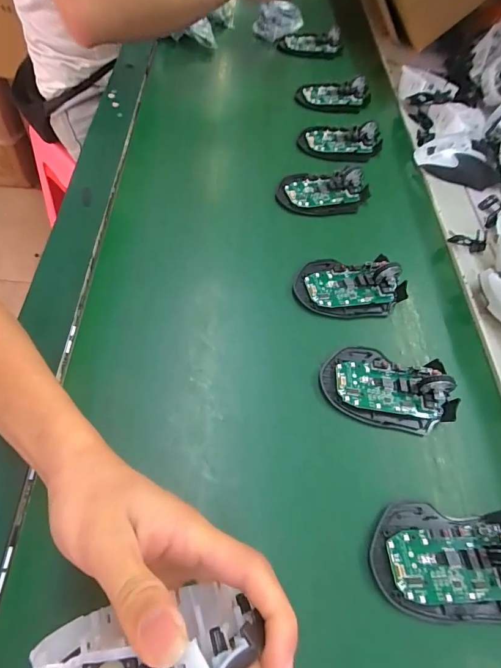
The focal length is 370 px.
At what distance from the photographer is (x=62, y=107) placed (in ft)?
2.296

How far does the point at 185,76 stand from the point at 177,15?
149 mm

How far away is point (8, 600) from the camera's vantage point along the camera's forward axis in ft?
1.027

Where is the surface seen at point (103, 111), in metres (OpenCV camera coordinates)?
(-0.212, -0.314, 0.514)

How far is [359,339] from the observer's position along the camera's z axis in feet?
1.207

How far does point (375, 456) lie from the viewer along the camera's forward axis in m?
0.311

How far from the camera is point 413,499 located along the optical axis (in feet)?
0.973

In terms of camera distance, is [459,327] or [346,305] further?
[459,327]

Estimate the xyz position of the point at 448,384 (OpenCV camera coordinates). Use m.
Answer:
(0.162, 0.045, 0.327)

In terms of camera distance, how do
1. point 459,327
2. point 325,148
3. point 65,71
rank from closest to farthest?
point 459,327
point 325,148
point 65,71

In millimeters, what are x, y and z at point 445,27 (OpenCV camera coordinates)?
(338, -542, 732)

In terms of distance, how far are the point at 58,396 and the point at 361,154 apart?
0.503 m

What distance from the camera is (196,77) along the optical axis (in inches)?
25.60

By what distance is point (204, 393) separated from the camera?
12.03 inches

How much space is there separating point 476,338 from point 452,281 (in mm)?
81

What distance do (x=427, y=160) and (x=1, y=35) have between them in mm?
1271

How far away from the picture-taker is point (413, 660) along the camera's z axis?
0.238 m

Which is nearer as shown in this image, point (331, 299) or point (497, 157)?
point (331, 299)

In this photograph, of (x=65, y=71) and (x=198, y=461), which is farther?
(x=65, y=71)

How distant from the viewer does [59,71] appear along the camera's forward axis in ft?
2.121

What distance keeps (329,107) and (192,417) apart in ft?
1.773

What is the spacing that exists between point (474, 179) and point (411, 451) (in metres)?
0.404

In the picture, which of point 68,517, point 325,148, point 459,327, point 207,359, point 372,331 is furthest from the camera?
point 325,148
